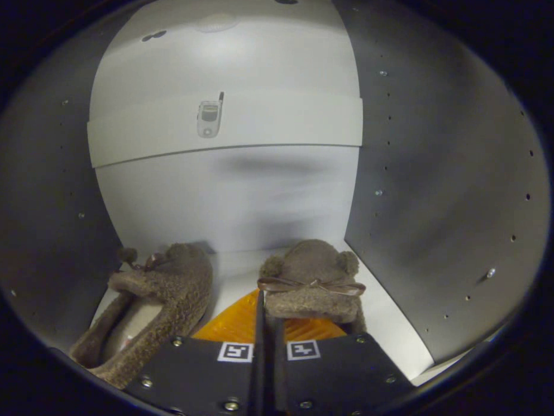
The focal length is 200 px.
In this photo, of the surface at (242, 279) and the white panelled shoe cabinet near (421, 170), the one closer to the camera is the white panelled shoe cabinet near (421, 170).
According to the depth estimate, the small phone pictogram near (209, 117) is 17.7cm from the camera.
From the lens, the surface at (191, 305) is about 12.6cm away.
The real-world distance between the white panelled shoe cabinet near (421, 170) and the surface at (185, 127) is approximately 23.3cm.
